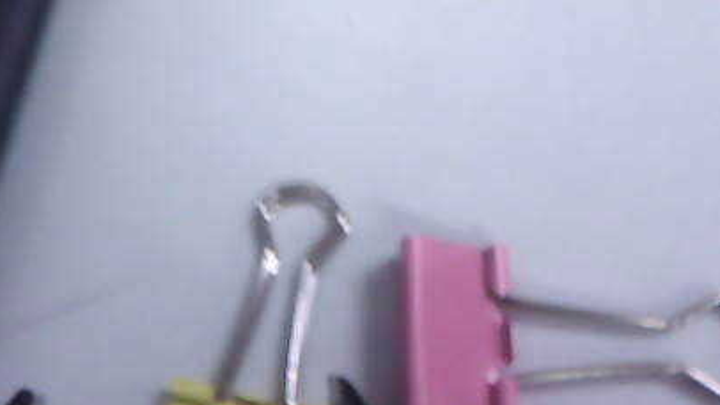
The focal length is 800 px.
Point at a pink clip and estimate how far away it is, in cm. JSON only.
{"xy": [456, 327], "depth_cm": 10.9}
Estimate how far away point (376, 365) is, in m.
0.114
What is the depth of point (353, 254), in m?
0.121
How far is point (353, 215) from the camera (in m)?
0.124
